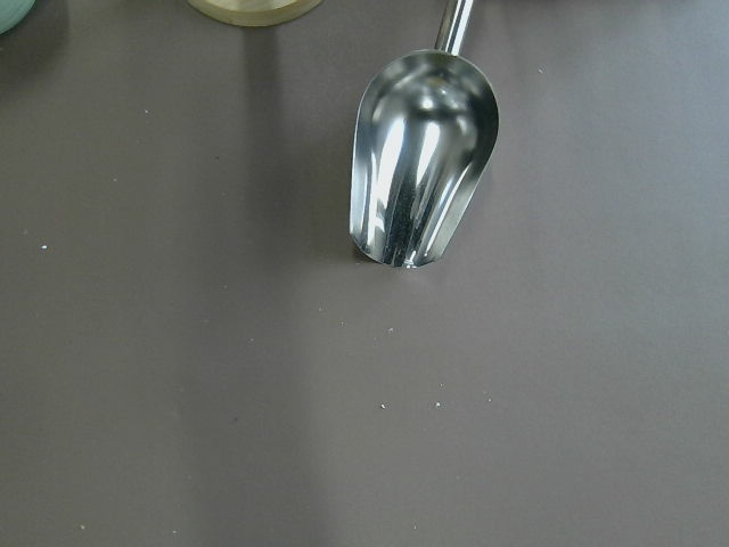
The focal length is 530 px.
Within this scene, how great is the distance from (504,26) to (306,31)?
0.152 metres

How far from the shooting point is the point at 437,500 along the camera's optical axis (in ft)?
1.247

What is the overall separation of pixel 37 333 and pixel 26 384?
0.038 metres

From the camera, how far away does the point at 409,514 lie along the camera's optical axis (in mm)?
379

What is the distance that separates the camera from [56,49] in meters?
0.404

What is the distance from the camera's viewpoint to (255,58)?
0.405m

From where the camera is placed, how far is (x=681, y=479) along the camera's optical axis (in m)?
0.383

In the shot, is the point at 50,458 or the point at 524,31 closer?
the point at 50,458

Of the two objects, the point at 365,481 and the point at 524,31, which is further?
the point at 524,31

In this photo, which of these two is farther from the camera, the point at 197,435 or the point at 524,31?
the point at 524,31

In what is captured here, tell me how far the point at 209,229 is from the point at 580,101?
29.8 centimetres

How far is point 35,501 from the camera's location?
0.377m

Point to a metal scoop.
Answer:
(422, 171)

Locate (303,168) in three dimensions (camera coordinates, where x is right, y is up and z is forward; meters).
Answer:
(-0.047, 0.078, 0.399)

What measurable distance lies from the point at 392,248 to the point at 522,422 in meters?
0.158

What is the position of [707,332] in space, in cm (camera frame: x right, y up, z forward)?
(25.5, -4.5, 39.1)

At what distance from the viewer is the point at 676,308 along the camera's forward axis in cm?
39.2

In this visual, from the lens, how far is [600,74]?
0.404 meters
